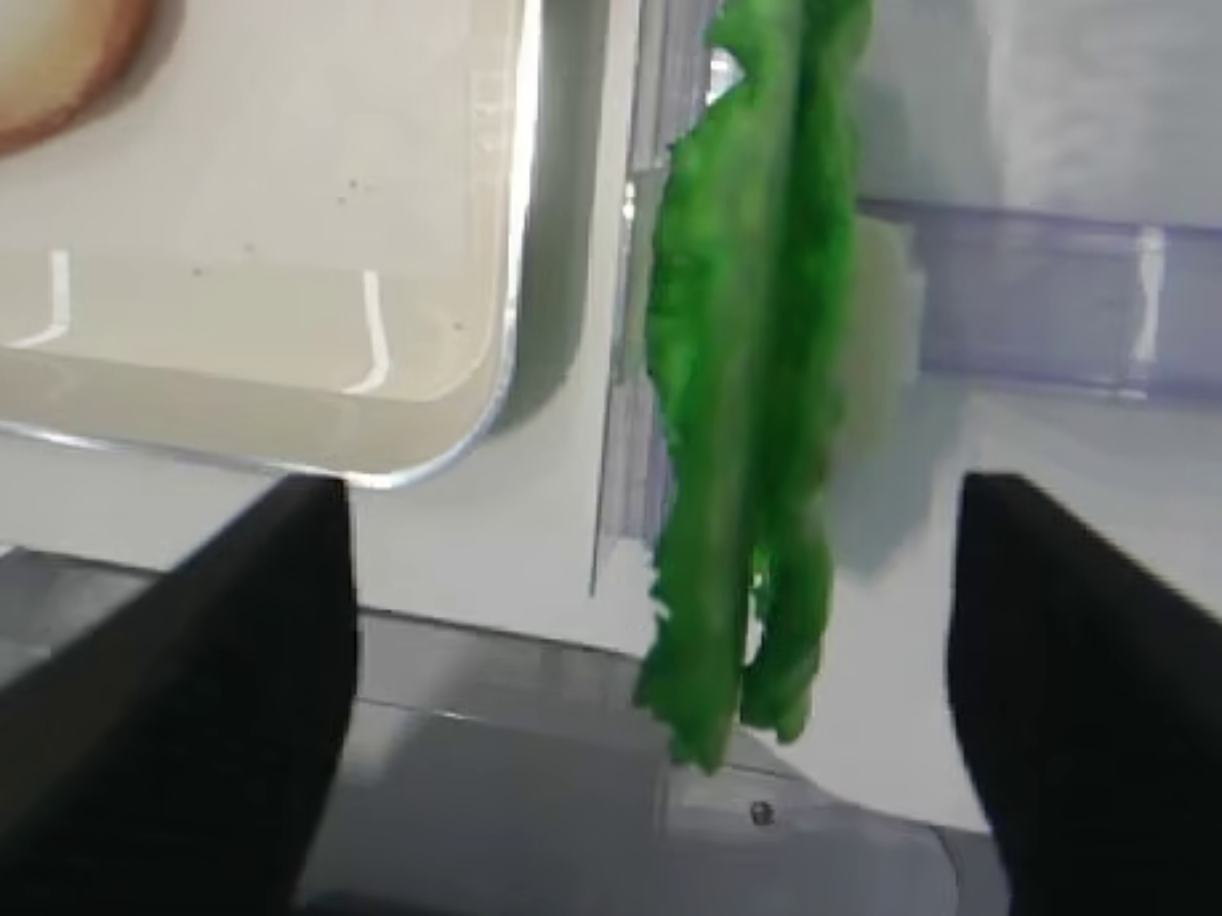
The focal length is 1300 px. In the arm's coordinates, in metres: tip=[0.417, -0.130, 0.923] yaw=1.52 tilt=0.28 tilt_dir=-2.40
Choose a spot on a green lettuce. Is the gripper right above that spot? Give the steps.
Green lettuce: at (752, 310)
Spot straight below the gripper: (681, 497)
Error right in the picture: about 0.006 m
Error up in the picture: about 0.019 m
Picture right, in the arm's axes = (cos(yaw), sin(yaw)) = (cos(1.52), sin(1.52)) = (0.051, 0.999)
Picture up, in the arm's axes = (-sin(yaw), cos(yaw)) = (-0.999, 0.051)
Move = error right * picture right + error up * picture up = 0.006 * (0.051, 0.999) + 0.019 * (-0.999, 0.051) = (-0.019, 0.007) m
New position = tip + move = (0.417, -0.130) + (-0.019, 0.007) = (0.398, -0.123) m
Distance to move = sqrt((-0.019)^2 + 0.007^2) = 0.02025 m
Lined up (within 0.02 m)? 0.02025 >= 0.02, so no
